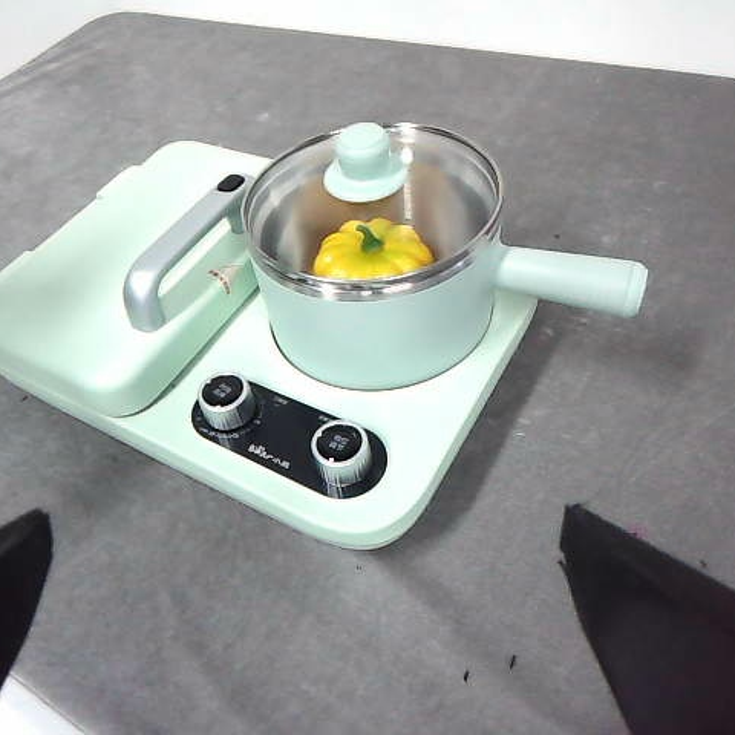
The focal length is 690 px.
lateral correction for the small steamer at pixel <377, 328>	Right.
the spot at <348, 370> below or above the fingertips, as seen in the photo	Above.
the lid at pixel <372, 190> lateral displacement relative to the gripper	Right 4 cm.
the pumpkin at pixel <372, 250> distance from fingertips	34 cm.
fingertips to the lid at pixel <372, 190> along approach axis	31 cm.
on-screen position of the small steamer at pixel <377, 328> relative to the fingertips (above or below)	Above.
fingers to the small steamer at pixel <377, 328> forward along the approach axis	27 cm.
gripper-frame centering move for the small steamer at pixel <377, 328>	Right 4 cm and down 5 cm.
